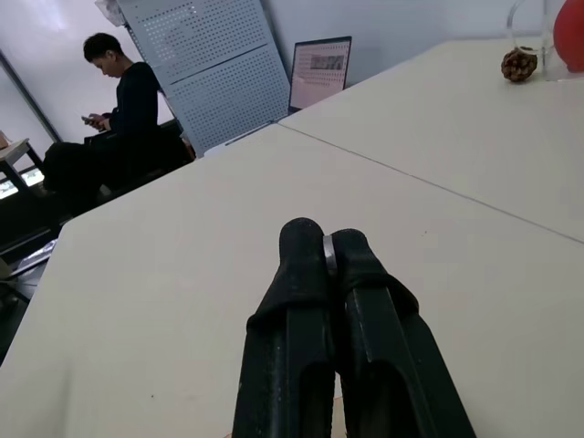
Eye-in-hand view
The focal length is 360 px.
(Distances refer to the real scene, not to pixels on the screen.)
Calculate the distance from pixel [224, 33] to pixel [553, 233]. Tell me briefly.
Looks like 142.7 cm.
How do pixel [501, 208] and pixel [578, 231] compare, which is closer to the camera? Tell me briefly.
pixel [578, 231]
For this image, is pixel [553, 233] less than 40 cm away from the camera?
yes
So how far away from us is pixel [224, 33] in this picture? Tell me briefly.
Its depth is about 138.0 cm.
Work out how far pixel [578, 231] is from pixel [441, 234]. Tell me briefly.
Roughly 8.0 cm.
Could you estimate how far pixel [441, 234] is from the camera? Tell me briefly.
Depth: 26.0 cm.
Who's closer to the camera, pixel [380, 171] or pixel [166, 318]? Tell me briefly.
The closer one is pixel [166, 318].
